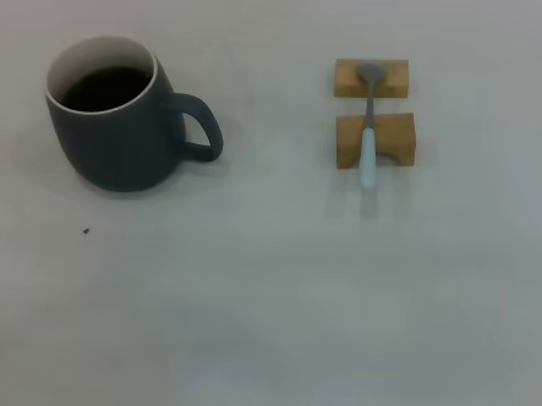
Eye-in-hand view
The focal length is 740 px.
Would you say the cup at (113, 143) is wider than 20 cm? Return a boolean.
false
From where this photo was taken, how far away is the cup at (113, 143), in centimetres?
53.2 cm
